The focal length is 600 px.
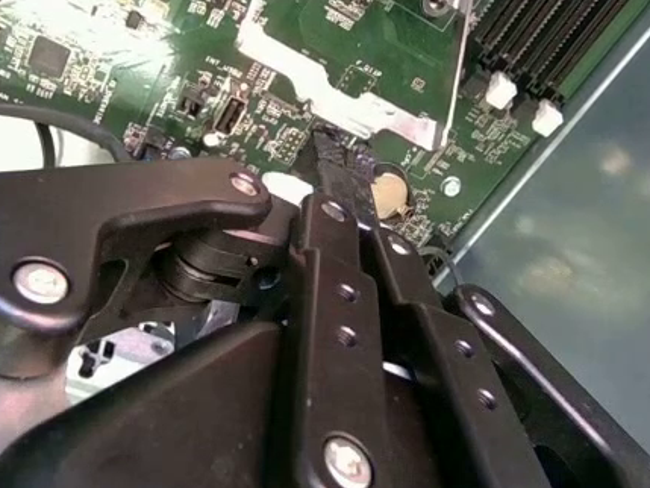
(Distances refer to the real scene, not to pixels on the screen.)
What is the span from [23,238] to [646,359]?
15.2cm

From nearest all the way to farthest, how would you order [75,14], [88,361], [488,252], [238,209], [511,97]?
[238,209]
[88,361]
[75,14]
[511,97]
[488,252]

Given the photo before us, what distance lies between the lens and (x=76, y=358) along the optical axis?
148 millimetres

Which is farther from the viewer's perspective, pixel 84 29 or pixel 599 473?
pixel 84 29

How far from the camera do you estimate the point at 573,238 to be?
19.6 cm

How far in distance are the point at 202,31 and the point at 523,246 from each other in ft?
0.43

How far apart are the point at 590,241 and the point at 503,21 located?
2.92 inches

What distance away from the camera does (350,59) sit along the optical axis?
0.644 ft

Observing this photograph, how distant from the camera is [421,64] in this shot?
0.659 ft

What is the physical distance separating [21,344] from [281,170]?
15.8cm

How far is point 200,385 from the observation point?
72mm

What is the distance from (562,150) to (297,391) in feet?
0.57

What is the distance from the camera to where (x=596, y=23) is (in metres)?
0.20

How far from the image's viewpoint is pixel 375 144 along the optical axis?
216 millimetres

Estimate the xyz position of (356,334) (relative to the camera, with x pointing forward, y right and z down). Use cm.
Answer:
(8.7, 0.4, 1.3)

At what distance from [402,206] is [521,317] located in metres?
0.06

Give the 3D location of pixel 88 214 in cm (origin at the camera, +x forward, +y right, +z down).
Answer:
(8.4, -3.4, -0.4)

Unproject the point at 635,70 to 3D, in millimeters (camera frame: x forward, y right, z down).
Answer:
(197, 100, -56)

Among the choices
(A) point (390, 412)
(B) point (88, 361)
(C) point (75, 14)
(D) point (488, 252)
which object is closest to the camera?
(A) point (390, 412)

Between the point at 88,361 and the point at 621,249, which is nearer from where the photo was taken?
the point at 88,361

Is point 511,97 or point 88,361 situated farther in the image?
point 511,97

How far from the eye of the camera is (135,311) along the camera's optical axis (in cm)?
10.9

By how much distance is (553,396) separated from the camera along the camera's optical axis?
0.342ft
